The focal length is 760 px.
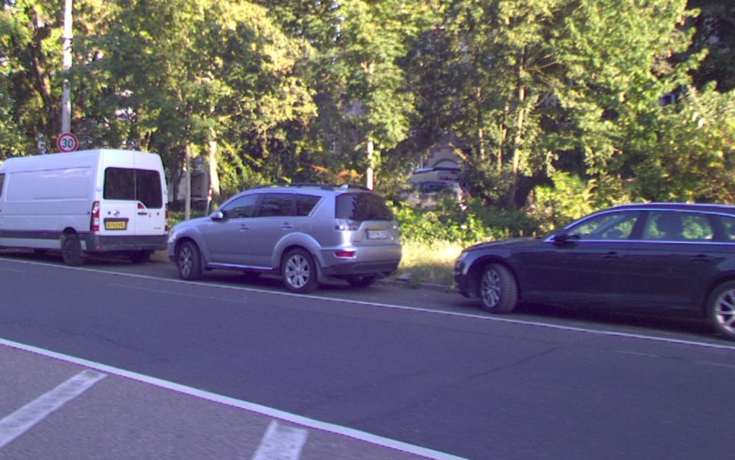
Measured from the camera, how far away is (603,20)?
52.2 feet

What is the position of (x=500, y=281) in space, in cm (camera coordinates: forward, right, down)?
(997, 167, 63)

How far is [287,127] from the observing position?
24775 mm

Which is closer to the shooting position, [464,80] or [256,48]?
[256,48]

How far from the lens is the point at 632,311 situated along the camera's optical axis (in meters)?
9.08

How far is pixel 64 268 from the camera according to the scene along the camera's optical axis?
15.7m

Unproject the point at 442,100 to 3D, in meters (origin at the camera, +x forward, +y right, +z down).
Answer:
(21.43, 2.06, -3.55)

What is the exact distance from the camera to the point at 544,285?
962 cm

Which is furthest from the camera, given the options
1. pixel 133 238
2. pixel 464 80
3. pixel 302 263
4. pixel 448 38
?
pixel 464 80

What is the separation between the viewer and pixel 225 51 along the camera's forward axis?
18396 mm

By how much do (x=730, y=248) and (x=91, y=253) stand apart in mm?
11611

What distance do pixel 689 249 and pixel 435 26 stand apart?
6.85 meters

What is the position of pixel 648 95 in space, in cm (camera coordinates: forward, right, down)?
(1462, 518, -246)

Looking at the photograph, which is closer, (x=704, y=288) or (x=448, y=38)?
(x=704, y=288)

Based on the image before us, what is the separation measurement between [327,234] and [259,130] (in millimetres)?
13557

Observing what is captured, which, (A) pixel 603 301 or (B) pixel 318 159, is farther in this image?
(B) pixel 318 159

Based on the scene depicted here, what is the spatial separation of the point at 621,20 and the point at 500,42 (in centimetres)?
566

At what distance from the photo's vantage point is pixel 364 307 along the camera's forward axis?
11026 mm

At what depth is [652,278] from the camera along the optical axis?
8887mm

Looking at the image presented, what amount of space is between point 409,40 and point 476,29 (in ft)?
13.9

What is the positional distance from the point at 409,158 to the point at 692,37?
9.54 meters

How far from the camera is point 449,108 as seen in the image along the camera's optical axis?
22.7m

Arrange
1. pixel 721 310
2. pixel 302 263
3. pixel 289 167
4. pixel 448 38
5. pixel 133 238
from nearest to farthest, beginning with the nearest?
pixel 721 310 → pixel 302 263 → pixel 133 238 → pixel 448 38 → pixel 289 167
